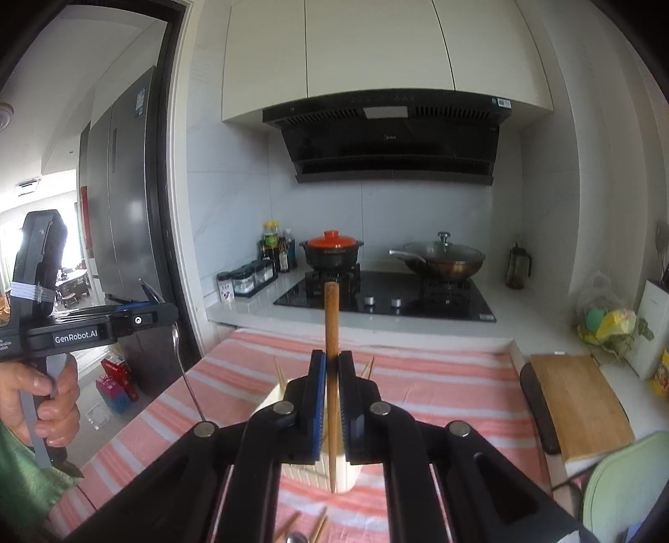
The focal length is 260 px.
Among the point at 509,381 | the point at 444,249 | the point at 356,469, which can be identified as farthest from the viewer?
the point at 444,249

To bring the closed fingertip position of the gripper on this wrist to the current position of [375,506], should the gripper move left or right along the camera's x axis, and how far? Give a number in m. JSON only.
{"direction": "right", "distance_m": 0.069}

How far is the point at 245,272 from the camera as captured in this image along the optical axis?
3.185 ft

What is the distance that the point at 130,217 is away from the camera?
81.3 cm

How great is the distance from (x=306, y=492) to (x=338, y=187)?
3.876ft

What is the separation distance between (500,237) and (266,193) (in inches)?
46.26

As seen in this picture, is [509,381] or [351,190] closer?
[509,381]

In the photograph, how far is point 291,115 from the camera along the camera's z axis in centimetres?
75.8

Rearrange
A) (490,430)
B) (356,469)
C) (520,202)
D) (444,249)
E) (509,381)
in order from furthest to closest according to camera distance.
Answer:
(520,202) > (444,249) > (509,381) > (490,430) > (356,469)

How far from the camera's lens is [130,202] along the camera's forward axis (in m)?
0.785

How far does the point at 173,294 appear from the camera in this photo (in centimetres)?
83.1

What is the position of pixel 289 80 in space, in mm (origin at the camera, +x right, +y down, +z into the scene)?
(-144, -751, 691)

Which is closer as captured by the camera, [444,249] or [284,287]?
[444,249]

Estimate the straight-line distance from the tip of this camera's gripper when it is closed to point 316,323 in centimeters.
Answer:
63.3

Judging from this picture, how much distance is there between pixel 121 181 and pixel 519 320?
164.0cm

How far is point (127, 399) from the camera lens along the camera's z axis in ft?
4.127

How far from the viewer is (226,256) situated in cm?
99.1

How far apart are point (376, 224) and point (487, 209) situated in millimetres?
543

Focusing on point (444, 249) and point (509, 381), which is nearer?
point (509, 381)

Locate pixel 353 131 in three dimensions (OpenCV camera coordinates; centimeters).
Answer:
(9.2, -62.2, 87.6)

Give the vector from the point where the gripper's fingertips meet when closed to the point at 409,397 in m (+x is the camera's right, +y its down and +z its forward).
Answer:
(0.173, 0.204, 0.383)

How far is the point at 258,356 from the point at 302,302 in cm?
27.2

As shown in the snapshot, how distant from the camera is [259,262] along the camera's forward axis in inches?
42.70

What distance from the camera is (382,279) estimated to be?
1.077 m

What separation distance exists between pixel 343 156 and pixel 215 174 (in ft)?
1.736

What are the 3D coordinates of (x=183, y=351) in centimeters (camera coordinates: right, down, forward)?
(-62.2, 26.6, 94.1)

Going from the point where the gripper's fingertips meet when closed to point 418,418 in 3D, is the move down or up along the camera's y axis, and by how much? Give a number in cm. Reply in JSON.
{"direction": "down", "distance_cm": 22.6}
